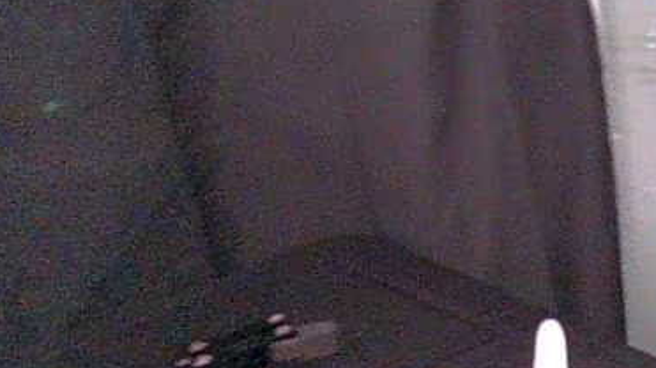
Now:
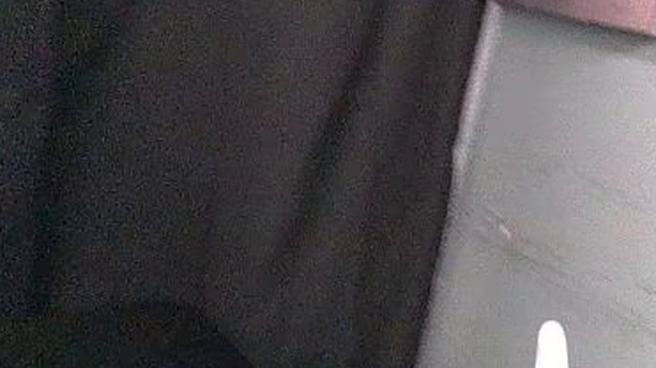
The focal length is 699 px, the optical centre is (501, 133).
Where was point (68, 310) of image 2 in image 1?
[250, 261]
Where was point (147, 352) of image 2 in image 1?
[335, 277]
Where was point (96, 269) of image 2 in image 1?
[262, 215]
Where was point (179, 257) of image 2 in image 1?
[338, 182]
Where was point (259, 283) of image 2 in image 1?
[426, 189]
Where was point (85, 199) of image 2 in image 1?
[225, 145]
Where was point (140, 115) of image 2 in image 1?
[245, 43]
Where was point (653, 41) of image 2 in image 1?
out of view
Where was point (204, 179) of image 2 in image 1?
[332, 94]
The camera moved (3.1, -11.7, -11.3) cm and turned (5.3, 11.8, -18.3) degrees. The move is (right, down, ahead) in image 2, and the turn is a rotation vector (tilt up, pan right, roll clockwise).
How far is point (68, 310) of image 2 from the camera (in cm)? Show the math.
Same point in image 1: (250, 261)
Lens distortion: small
With the camera's turn undone = (250, 261) rotated by (-5.3, -11.8, 18.3) degrees = (24, 224)
Parallax in y = 224 − 310 = -86 px
Pixels from centre = 224 − 133 = 91 px
Depth = (focal length × move down − pixels from centre × move ahead) / parallax = (699 × (-11.7) − 91 × (-11.3)) / (-86) = (-8178.3 − (-1028.3)) / (-86) = -7150 / (-86) = 83.1 cm
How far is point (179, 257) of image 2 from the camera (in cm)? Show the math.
Same point in image 1: (338, 182)
Lens distortion: small
With the camera's turn undone = (338, 182) rotated by (-5.3, -11.8, 18.3) degrees = (158, 170)
Parallax in y = 170 − 257 = -87 px
Pixels from centre = 170 − 133 = 37 px
Depth = (focal length × move down − pixels from centre × move ahead) / parallax = (699 × (-11.7) − 37 × (-11.3)) / (-87) = (-8178.3 − (-418.1)) / (-87) = -7760.2 / (-87) = 89.2 cm
